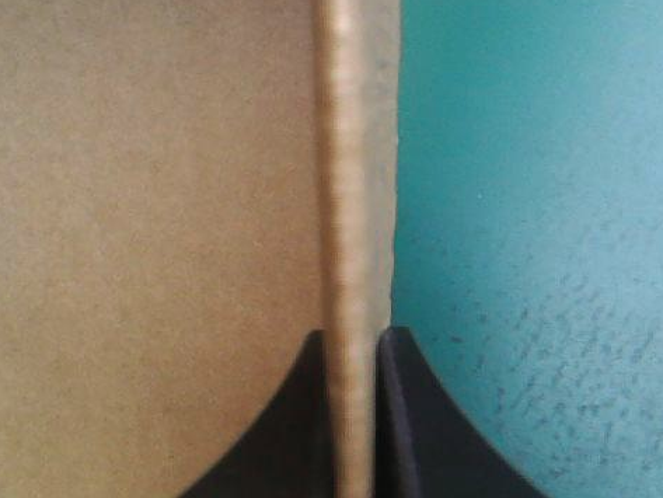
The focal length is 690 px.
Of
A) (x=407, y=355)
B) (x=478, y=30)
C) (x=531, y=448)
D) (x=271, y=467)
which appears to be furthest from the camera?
(x=478, y=30)

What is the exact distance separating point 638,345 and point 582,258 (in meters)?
0.04

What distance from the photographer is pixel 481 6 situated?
1.189 feet

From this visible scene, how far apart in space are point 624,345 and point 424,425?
24.1 cm

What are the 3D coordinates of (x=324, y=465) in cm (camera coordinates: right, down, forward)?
(-0.1, 2.4, 8.1)

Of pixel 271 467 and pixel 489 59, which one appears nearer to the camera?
pixel 271 467

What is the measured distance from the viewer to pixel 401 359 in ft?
0.35

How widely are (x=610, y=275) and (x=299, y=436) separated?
10.16 inches

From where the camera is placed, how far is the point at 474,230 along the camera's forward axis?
13.09 inches

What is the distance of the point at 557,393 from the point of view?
303mm

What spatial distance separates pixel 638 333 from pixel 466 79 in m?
0.15

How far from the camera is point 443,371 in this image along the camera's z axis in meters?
0.32

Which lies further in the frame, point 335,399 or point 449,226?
point 449,226

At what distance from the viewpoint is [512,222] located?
0.33 meters

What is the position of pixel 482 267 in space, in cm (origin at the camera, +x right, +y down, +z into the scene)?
(7.1, 0.9, 32.7)

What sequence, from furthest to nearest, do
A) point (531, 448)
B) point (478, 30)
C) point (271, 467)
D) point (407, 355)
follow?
point (478, 30) > point (531, 448) > point (407, 355) > point (271, 467)

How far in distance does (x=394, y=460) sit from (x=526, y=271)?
0.25 metres

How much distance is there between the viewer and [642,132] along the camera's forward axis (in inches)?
12.71

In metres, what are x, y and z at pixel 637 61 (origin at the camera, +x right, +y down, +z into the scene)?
(0.151, -0.093, 0.333)

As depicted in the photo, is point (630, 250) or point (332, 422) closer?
point (332, 422)

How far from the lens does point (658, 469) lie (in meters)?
0.28

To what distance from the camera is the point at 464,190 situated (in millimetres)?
339

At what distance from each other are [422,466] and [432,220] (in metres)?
0.27
